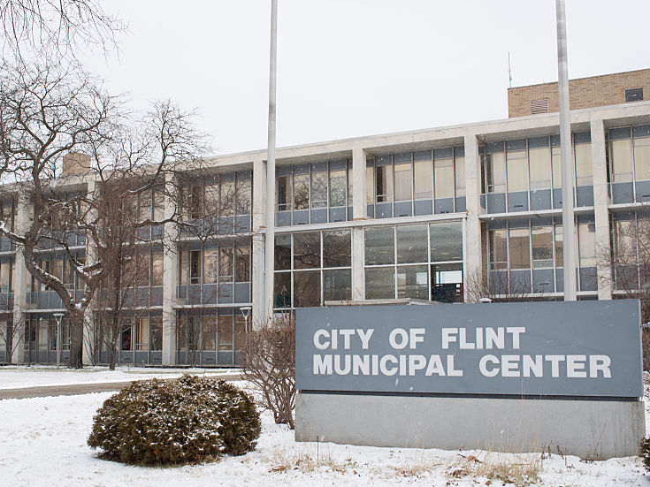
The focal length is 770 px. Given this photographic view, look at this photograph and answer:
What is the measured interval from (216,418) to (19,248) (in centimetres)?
3416

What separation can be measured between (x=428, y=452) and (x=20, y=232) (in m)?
46.0

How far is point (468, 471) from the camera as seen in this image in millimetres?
7923

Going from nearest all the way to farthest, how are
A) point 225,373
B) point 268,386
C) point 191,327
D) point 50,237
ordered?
point 268,386 < point 225,373 < point 50,237 < point 191,327

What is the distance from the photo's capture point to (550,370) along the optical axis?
362 inches

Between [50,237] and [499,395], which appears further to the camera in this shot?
[50,237]

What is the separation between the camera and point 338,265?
3937 centimetres

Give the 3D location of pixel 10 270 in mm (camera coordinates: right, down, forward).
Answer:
(-21368, 1858, 50788)

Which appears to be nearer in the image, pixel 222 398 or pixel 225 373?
pixel 222 398

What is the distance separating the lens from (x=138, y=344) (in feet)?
149

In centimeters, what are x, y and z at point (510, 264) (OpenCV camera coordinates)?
(887, 102, 3737)

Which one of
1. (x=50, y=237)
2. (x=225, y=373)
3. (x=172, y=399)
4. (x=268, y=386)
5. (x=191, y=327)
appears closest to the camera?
(x=172, y=399)

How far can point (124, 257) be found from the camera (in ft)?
110

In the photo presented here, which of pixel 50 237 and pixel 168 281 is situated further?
pixel 168 281

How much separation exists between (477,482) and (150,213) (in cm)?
4034

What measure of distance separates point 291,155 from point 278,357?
3061 centimetres

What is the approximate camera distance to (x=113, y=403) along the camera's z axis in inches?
359

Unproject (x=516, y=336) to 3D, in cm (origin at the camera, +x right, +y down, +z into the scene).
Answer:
(230, 112, 936)

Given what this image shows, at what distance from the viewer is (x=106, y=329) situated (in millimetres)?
42356

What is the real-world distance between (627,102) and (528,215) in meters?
6.81

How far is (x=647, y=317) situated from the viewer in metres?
26.3

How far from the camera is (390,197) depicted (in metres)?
40.0

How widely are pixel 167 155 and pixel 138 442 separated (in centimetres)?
2867
